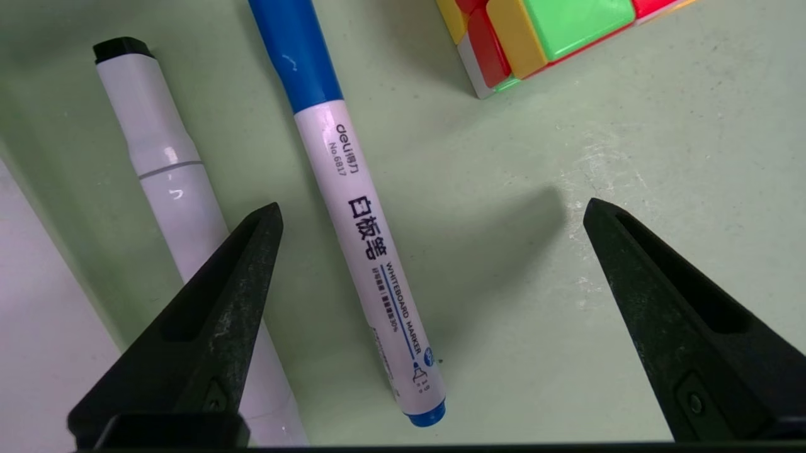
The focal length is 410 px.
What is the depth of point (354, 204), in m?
0.12
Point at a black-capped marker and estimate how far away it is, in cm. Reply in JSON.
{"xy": [167, 170], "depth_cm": 11.5}
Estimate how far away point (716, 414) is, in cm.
7.0
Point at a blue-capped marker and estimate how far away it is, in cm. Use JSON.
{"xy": [352, 221], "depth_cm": 11.9}
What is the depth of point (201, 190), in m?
0.12
